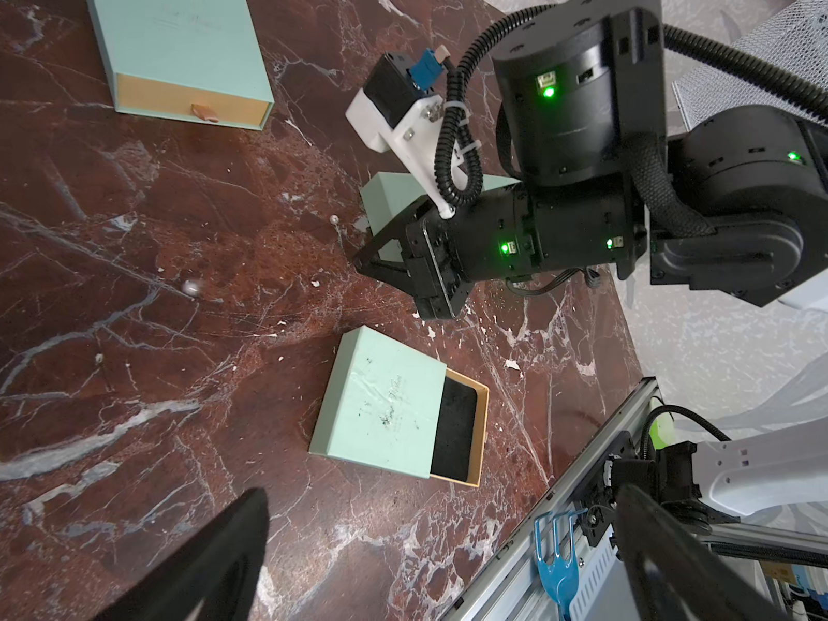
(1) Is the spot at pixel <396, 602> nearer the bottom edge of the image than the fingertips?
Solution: Yes.
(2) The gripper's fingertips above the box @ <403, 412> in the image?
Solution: No.
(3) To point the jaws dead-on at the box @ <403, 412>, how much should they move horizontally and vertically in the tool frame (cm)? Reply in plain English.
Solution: The alignment correction needed for the box @ <403, 412> in the end effector's frame is 3.0 centimetres to the left and 10.7 centimetres down.
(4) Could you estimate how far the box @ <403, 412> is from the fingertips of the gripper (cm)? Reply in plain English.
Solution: The Euclidean distance from the gripper fingertips to the box @ <403, 412> is 18.8 centimetres.
